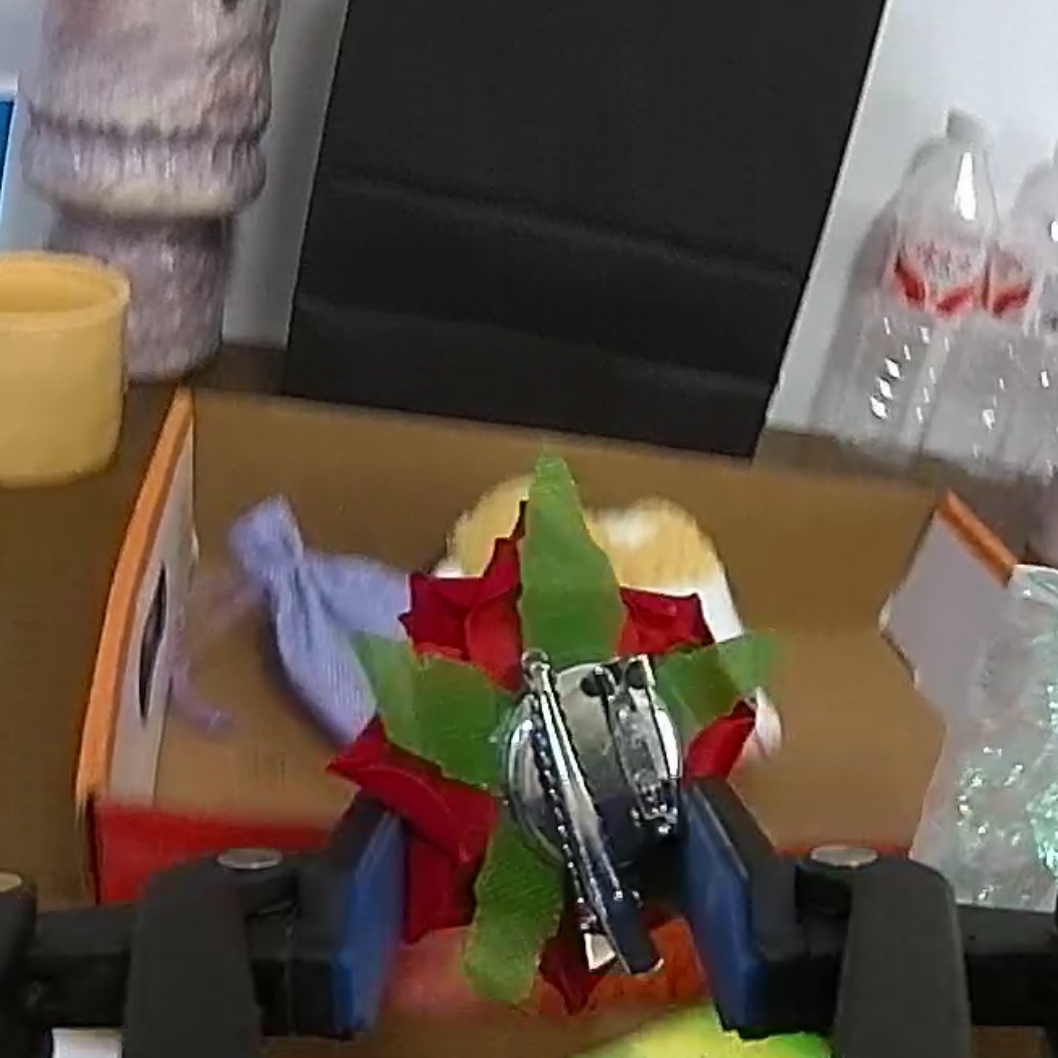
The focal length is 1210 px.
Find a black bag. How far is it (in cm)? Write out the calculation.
Pixel: (602, 68)
Endpoints: (333, 81), (830, 196)
Apparent span = sqrt((830 - 333)^2 + (196 - 81)^2) = 510 px
True span: about 25.0 cm
Distance from the camera = focal length * true span / apparent span = 1210 * 25.0 / 510 = 59.3 cm
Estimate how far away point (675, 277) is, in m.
0.599
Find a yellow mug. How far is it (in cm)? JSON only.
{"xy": [16, 405], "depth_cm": 48.2}
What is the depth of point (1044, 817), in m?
0.208
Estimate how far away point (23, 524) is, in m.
0.470
